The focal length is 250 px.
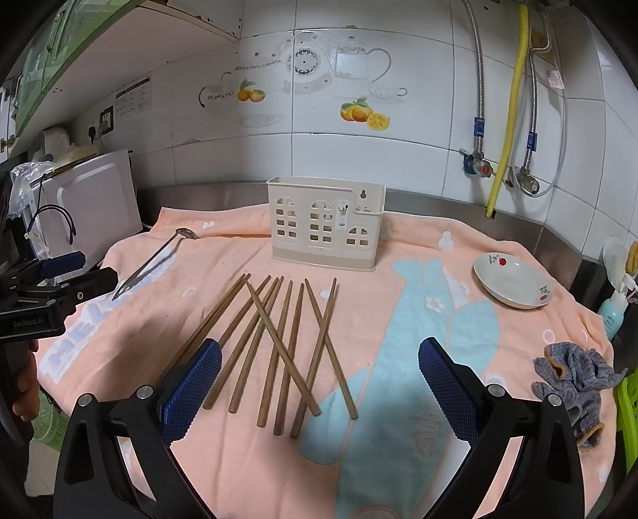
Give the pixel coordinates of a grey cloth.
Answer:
(574,379)

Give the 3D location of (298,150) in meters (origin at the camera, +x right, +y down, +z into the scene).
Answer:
(-0.040, -0.255, 0.472)

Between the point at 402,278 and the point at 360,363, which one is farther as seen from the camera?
the point at 402,278

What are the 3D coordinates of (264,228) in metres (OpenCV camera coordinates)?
(-0.114, -0.092, 0.506)

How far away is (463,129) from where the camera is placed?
37.8cm

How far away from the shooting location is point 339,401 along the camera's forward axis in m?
0.221

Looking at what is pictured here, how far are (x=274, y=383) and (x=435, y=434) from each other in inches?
6.87

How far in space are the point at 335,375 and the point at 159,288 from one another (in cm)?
31.8

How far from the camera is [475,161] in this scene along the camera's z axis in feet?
1.230

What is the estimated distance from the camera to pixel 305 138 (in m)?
0.455

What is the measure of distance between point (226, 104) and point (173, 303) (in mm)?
433

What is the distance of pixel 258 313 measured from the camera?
1.061 ft

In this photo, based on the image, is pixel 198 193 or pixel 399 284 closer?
pixel 399 284

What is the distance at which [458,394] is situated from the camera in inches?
2.72

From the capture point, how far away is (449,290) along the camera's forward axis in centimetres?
38.1

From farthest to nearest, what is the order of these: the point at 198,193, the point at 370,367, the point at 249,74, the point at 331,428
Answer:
the point at 198,193 → the point at 249,74 → the point at 370,367 → the point at 331,428

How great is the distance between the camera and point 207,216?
55.0 cm

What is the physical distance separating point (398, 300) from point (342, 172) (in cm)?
28.9

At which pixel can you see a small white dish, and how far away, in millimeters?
[512, 282], 378 millimeters
